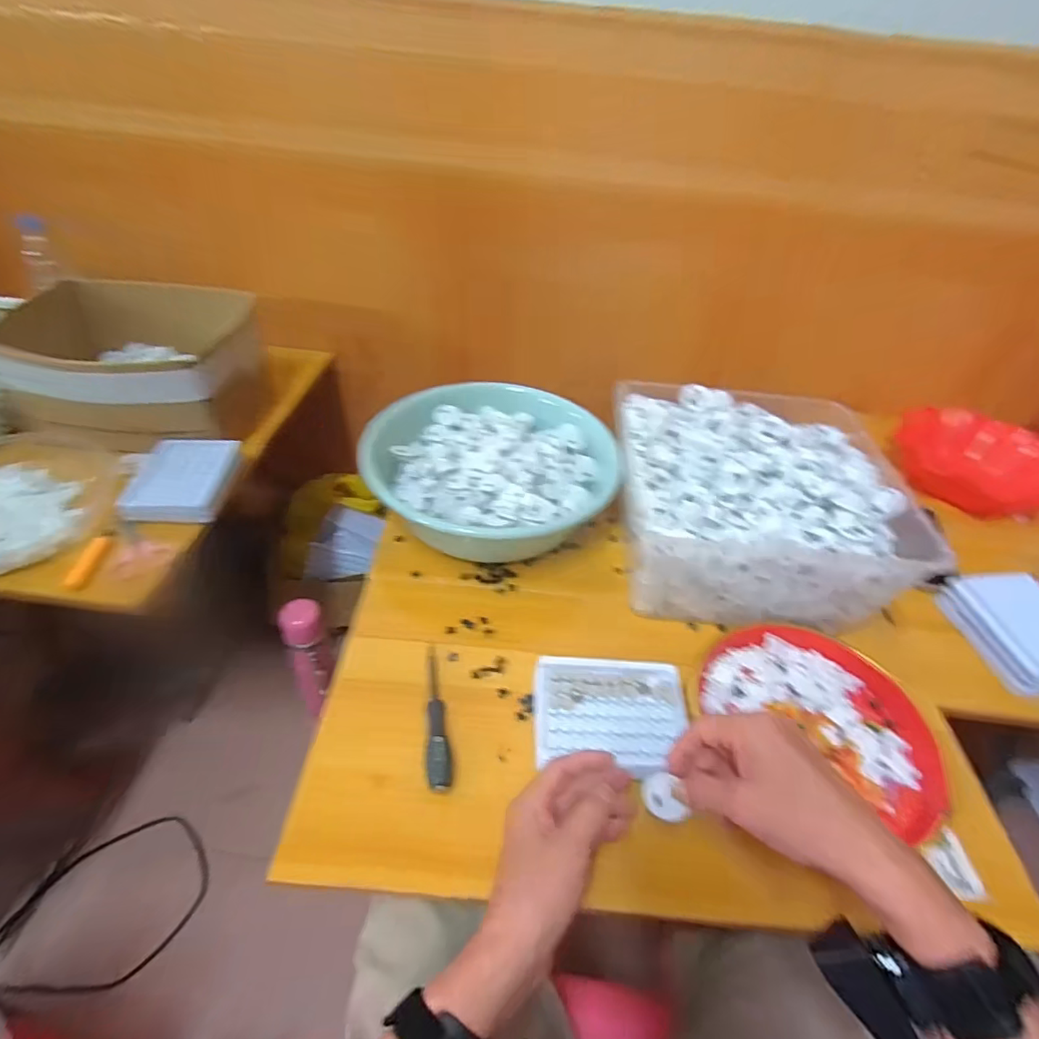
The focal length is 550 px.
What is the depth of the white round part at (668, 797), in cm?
40.0
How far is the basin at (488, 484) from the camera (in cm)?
70.1
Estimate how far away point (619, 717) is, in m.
0.490
